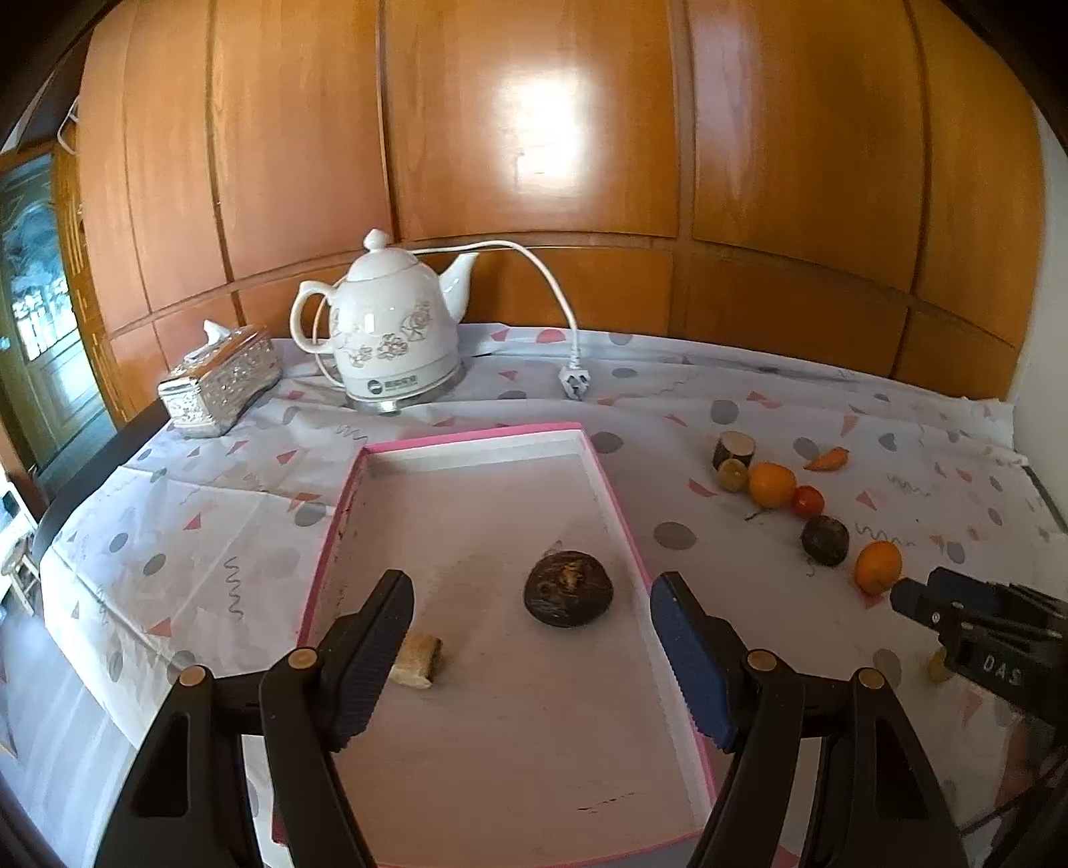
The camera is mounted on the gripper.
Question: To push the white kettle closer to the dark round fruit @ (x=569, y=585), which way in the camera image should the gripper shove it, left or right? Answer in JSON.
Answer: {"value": "right"}

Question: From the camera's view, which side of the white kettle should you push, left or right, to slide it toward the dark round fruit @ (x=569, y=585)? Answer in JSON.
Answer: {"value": "left"}

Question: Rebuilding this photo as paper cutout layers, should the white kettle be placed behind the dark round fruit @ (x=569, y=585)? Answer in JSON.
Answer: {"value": "yes"}

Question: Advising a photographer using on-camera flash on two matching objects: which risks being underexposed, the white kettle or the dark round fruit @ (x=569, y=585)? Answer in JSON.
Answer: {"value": "the white kettle"}

